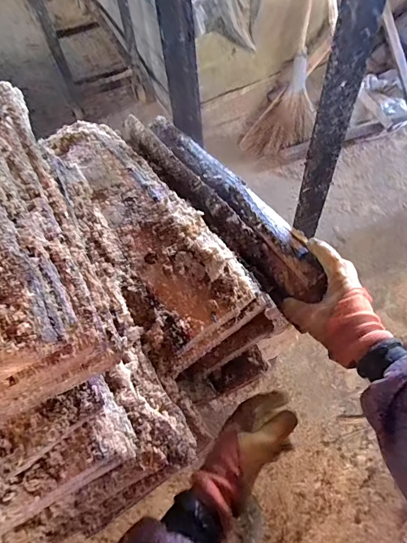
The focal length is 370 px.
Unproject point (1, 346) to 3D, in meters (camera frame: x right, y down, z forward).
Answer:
(-0.134, 0.050, 0.246)

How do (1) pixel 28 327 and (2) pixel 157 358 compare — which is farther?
(2) pixel 157 358

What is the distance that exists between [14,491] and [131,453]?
9.9 centimetres

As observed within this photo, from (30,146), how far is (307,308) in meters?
0.42

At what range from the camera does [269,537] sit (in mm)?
1178

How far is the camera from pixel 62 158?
65.6cm

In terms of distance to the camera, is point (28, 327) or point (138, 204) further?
point (138, 204)

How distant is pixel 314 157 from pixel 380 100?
217.9cm

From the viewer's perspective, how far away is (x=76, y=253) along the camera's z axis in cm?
37.1

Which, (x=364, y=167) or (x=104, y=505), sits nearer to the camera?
(x=104, y=505)

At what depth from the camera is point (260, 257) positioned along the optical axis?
52.7 cm

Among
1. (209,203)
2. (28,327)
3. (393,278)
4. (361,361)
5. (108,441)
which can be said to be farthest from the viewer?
(393,278)

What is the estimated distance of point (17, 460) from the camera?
0.31 m

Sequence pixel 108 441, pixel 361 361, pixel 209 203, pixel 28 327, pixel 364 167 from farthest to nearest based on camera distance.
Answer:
pixel 364 167 → pixel 209 203 → pixel 361 361 → pixel 108 441 → pixel 28 327

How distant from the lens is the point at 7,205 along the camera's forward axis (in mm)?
350

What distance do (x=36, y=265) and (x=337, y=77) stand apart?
0.34 metres

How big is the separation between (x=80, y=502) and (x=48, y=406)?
0.10 metres

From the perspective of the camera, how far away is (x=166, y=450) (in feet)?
1.15

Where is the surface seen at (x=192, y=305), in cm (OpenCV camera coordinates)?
(-1.3, 4.1, 43.7)

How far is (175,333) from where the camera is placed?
423mm

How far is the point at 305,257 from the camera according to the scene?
0.49m

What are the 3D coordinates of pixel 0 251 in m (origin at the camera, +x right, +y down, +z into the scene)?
(-0.163, -0.016, 0.296)

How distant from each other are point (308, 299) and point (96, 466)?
30.8 cm
